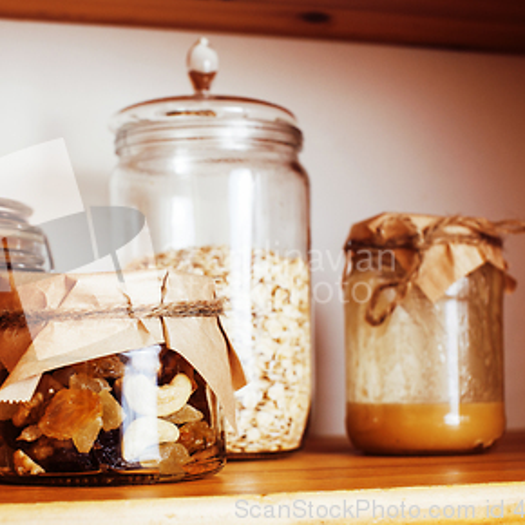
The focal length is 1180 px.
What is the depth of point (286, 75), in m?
0.748
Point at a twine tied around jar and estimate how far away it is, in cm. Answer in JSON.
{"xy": [98, 314], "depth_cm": 48.7}
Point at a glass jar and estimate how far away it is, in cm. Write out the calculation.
Location: (230, 236)
Edge pixels: (190, 51), (295, 446)
Size in pixels = √((295 - 190)² + (446 - 51)²) = 409 px
Actual size ≈ 21.4 cm
Depth = focal length · actual size / size in pixels = 1180 · 21.4 / 409 = 61.7 cm
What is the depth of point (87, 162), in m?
0.708
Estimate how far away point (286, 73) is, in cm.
74.8
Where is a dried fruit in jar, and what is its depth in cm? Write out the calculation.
Location: (73, 417)
Edge pixels: (40, 417), (102, 417)
Size in pixels = 102 - 40 = 62 px
Actual size ≈ 2.5 cm
Depth = focal length · actual size / size in pixels = 1180 · 2.5 / 62 = 47.6 cm
